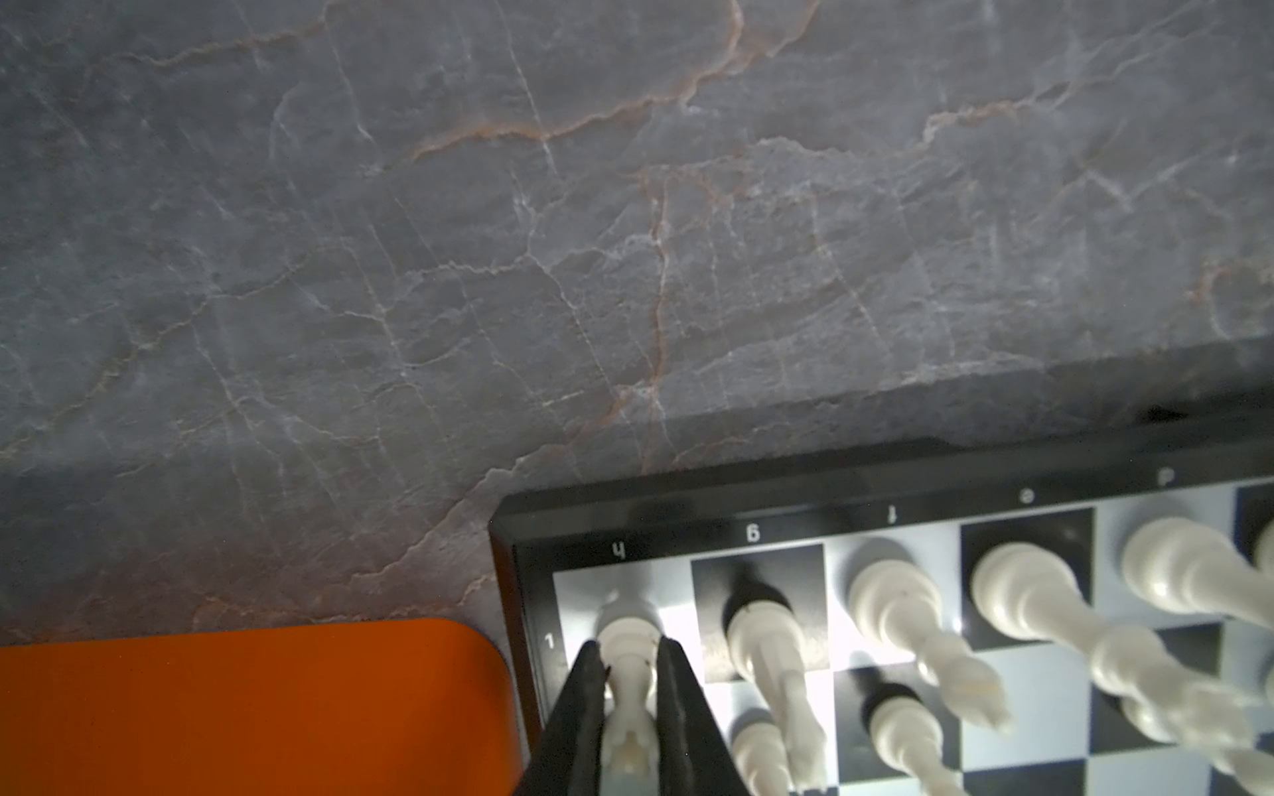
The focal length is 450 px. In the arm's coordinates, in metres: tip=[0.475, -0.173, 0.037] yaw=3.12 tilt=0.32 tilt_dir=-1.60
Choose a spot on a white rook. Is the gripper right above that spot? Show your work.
White rook: pixel (624, 631)
Going straight down, the gripper lands at: (629, 662)
Offset right in the image ≈ -0.001 m
Offset up in the image ≈ 0.000 m
Image right, in the arm's axes = (cos(yaw), sin(yaw)) = (cos(3.12), sin(3.12)) = (-1.000, 0.022)
Image up, in the arm's axes = (-sin(yaw), cos(yaw)) = (-0.022, -1.000)
Move = offset right * image right + offset up * image up = -0.001 * (-1.000, 0.022) + 0.000 * (-0.022, -1.000) = (0.001, 0.000) m
New position = tip + move = (0.475, -0.173) + (0.001, 0.000) = (0.476, -0.173) m
Length of the move = sqrt(0.001^2 + 0.000^2) = 0.001 m
Lined up (within 0.02 m)? 0.001 < 0.02, so yes
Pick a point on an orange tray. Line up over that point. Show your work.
Orange tray: pixel (241, 704)
Going straight down, the gripper lands at: (629, 662)
Offset right in the image ≈ -0.087 m
Offset up in the image ≈ -0.011 m
Image right, in the arm's axes = (cos(yaw), sin(yaw)) = (cos(3.12), sin(3.12)) = (-1.000, 0.022)
Image up, in the arm's axes = (-sin(yaw), cos(yaw)) = (-0.022, -1.000)
Move = offset right * image right + offset up * image up = -0.087 * (-1.000, 0.022) + (-0.011) * (-0.022, -1.000) = (0.087, 0.009) m
New position = tip + move = (0.475, -0.173) + (0.087, 0.009) = (0.562, -0.164) m
Length of the move = sqrt(0.087^2 + 0.009^2) = 0.087 m
Lined up to begin with (within 0.02 m)? 0.087 >= 0.02, so no
